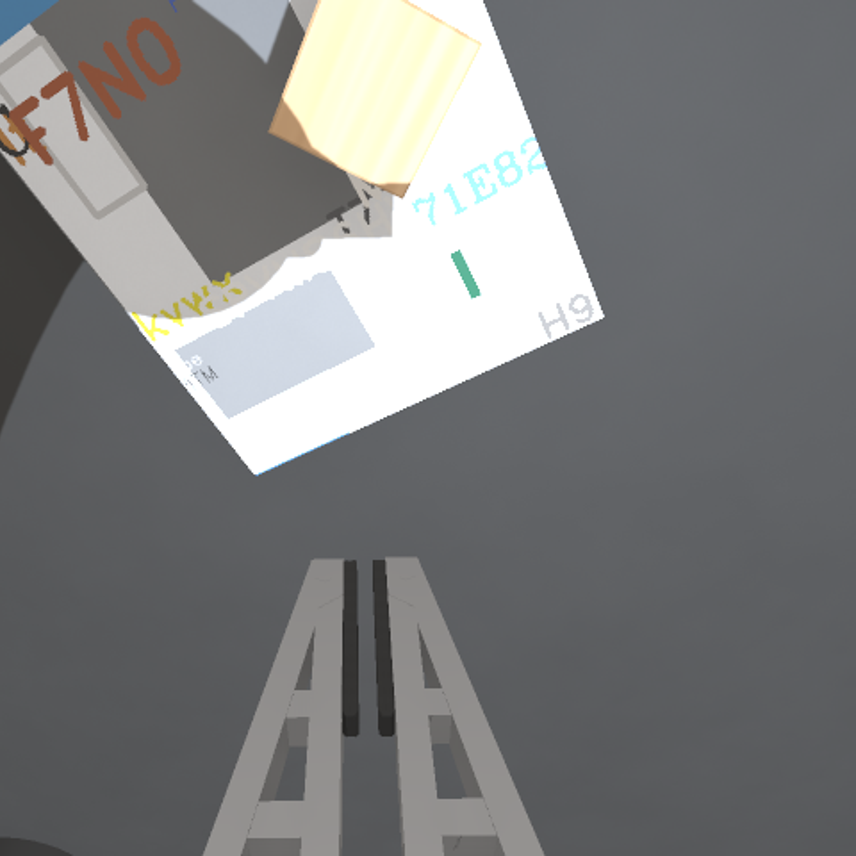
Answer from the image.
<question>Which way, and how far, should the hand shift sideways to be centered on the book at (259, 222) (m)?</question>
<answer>0.026 m left</answer>
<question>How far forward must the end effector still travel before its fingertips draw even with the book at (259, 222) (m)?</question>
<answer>about 0.116 m</answer>
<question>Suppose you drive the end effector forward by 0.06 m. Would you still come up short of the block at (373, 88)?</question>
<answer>yes</answer>
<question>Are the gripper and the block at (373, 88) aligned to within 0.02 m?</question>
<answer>no</answer>
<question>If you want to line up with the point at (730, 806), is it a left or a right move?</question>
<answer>right</answer>
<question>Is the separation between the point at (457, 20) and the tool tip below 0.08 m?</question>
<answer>no</answer>
